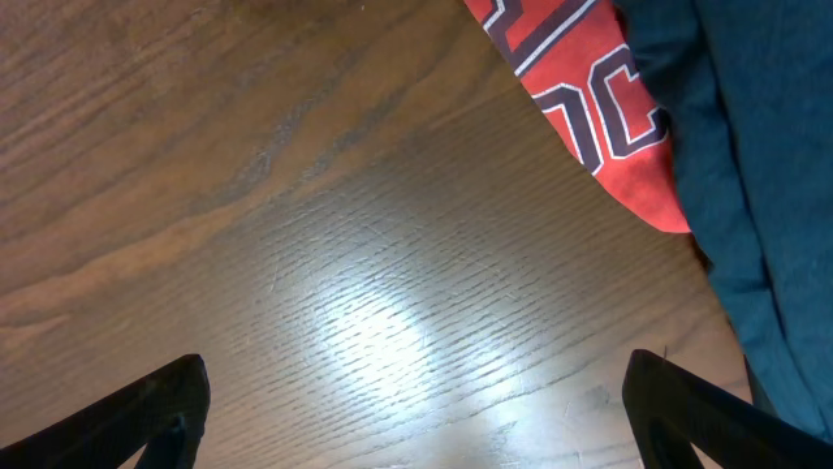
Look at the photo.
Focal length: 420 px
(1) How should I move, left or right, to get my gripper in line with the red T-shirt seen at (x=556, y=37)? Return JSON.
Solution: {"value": "right"}
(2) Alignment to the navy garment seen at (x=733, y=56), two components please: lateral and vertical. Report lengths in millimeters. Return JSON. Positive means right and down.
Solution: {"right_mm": 119, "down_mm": -66}
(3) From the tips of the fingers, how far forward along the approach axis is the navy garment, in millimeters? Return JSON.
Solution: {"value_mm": 98}
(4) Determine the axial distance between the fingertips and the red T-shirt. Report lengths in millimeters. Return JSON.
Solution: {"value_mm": 125}
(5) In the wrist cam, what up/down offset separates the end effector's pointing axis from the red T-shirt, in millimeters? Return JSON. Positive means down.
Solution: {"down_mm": -73}
